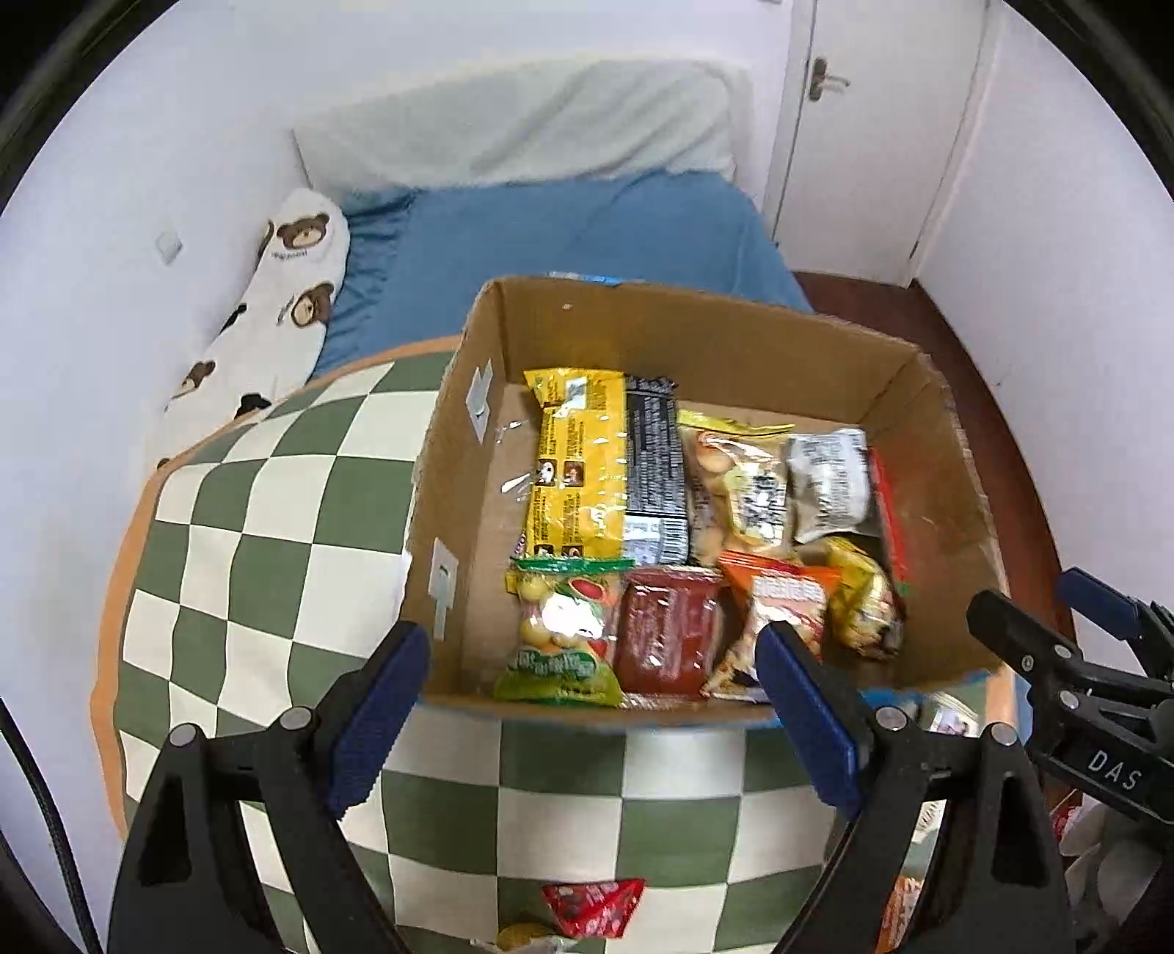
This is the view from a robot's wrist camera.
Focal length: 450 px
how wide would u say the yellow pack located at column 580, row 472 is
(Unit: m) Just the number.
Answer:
0.056
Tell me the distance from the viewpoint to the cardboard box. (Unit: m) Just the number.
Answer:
0.310
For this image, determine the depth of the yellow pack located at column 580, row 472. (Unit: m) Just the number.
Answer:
0.280
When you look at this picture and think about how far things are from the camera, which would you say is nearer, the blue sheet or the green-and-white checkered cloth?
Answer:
green-and-white checkered cloth
